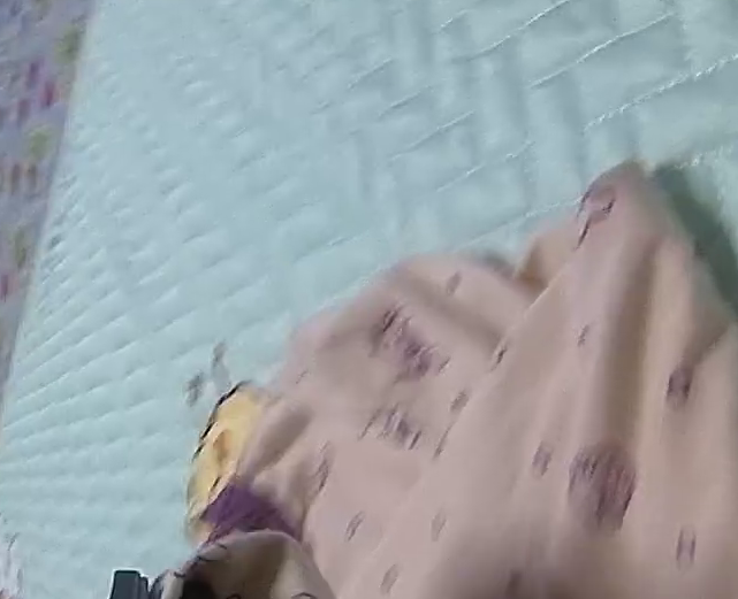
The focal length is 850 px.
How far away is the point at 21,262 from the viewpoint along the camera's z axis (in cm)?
67.6

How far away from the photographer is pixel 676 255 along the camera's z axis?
0.141 metres

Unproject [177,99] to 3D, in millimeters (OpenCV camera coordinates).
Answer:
(-86, -94, 386)

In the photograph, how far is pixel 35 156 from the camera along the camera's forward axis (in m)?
0.672

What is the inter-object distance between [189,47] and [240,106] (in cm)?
7.7

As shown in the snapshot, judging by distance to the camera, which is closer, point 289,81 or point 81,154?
point 289,81

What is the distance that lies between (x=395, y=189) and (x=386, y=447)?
7.2 cm

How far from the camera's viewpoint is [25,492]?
56.3 centimetres

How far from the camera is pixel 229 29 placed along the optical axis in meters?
0.344

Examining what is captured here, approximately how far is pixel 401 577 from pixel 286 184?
149 millimetres

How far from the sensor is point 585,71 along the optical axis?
0.588 ft

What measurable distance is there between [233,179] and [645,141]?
0.639ft

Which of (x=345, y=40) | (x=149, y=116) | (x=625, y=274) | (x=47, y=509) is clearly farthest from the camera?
(x=47, y=509)

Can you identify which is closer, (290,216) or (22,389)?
(290,216)

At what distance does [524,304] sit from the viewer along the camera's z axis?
0.177m

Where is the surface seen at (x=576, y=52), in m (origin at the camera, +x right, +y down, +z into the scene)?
(0.048, -0.054, 0.182)

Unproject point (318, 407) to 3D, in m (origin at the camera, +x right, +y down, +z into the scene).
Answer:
(-0.013, 0.028, 0.224)

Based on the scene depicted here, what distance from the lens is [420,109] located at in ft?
0.752

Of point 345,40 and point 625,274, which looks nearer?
point 625,274

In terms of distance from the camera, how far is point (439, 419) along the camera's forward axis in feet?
0.632

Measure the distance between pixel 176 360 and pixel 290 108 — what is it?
0.121 meters

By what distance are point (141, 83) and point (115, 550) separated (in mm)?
241

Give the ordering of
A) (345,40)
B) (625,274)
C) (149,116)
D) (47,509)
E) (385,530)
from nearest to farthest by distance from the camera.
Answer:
(625,274) < (385,530) < (345,40) < (149,116) < (47,509)
